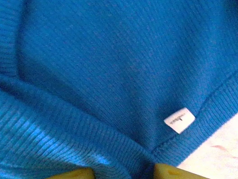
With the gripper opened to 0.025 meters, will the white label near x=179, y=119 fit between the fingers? Yes
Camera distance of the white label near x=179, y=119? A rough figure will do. 9 centimeters
